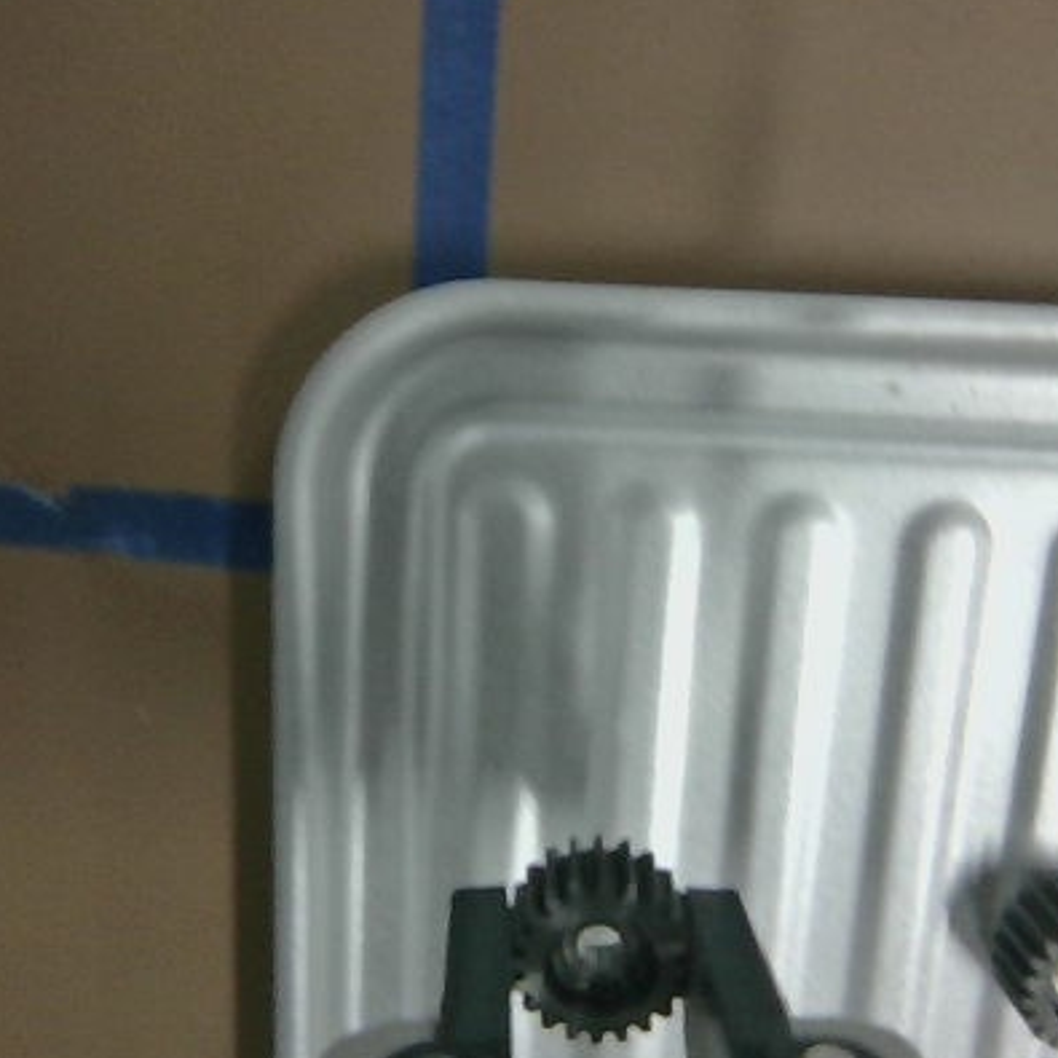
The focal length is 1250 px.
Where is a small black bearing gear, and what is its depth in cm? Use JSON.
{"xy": [601, 933], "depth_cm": 15.0}
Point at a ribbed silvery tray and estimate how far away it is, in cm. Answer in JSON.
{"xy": [847, 601], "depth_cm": 17.0}
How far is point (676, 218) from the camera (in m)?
0.162
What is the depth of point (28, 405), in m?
0.171
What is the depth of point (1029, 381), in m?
0.162
